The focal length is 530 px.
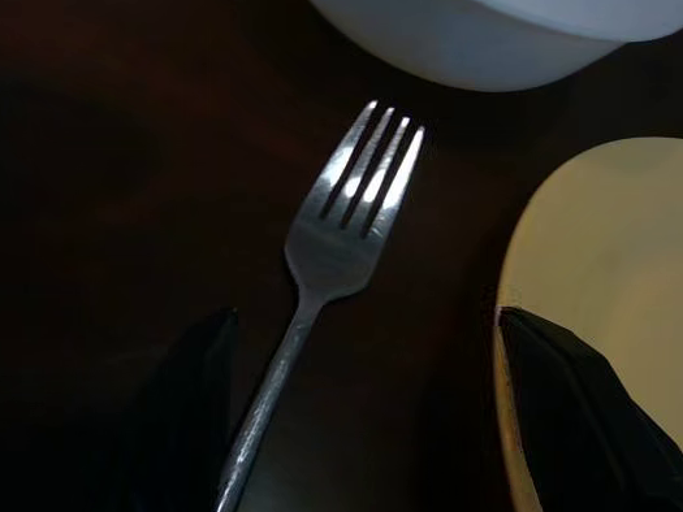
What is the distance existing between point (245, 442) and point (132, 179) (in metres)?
0.07

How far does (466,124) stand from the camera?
16.5 cm

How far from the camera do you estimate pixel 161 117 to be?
13.6 centimetres

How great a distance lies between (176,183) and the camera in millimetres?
128

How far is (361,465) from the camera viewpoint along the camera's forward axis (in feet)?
0.36

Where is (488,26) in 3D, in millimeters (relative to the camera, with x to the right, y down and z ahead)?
(37, -58, 136)

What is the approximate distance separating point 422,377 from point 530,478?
1.33 inches

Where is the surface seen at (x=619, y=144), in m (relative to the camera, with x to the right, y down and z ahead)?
(0.082, -0.033, 0.161)

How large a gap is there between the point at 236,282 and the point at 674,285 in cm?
11.9

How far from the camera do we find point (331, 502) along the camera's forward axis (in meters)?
0.10

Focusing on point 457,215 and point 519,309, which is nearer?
point 519,309

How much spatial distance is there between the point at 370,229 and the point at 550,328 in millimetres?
52

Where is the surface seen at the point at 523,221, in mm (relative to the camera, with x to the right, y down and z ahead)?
(48, -9, 142)

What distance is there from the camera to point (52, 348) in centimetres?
10.3

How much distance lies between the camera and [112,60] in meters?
0.14

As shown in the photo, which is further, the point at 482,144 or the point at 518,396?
the point at 482,144

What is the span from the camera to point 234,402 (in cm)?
10.5

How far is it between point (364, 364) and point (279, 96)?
79mm

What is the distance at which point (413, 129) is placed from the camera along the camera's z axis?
156 millimetres

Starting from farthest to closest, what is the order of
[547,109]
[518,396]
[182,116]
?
[547,109] → [182,116] → [518,396]

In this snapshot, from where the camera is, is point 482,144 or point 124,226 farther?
point 482,144

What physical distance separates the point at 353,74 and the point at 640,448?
0.13m

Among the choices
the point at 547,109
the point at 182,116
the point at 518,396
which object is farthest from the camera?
the point at 547,109
